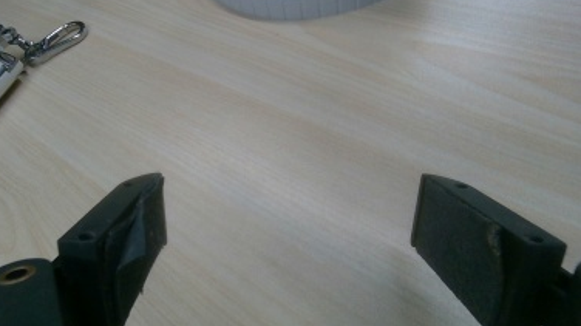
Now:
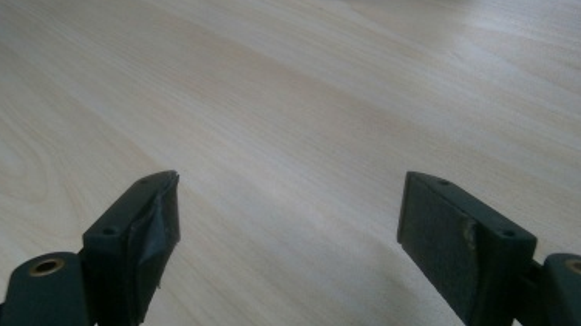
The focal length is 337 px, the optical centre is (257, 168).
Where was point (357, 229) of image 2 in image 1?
[315, 260]
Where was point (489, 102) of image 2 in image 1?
[441, 119]
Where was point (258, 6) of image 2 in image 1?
[217, 37]
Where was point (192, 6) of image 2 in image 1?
[154, 42]
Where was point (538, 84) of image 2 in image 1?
[488, 96]
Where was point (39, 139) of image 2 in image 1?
[8, 188]
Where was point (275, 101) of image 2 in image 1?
[234, 132]
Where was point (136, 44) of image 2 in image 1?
[101, 84]
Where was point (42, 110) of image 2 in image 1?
[11, 158]
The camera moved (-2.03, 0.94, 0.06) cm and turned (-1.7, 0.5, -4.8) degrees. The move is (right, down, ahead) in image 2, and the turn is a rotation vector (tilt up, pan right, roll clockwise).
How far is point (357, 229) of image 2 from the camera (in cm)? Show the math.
Same point in image 1: (315, 260)
Lens distortion: small
Corrected for the turn = (315, 260) rotated by (1.7, -0.5, 4.8) degrees = (304, 254)
Disparity in x = 304 - 357 = -53 px
Pixels from centre = 304 - 257 = 47 px
Depth = (focal length * move right - pixels from centre * move ahead) / disparity = (337 * (-2.03) - 47 * 0.06) / (-53) = (-684.11 - 2.82) / (-53) = -686.93 / (-53) = 13.0 cm
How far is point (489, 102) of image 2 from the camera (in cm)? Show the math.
Same point in image 1: (441, 119)
Lens distortion: small
Corrected for the turn = (441, 119) rotated by (1.7, -0.5, 4.8) degrees = (442, 124)
Disparity in x = 442 - 489 = -47 px
Pixels from centre = 442 - 257 = 185 px
Depth = (focal length * move right - pixels from centre * move ahead) / disparity = (337 * (-2.03) - 185 * 0.06) / (-47) = (-684.11 - 11.1) / (-47) = -695.21 / (-47) = 14.8 cm
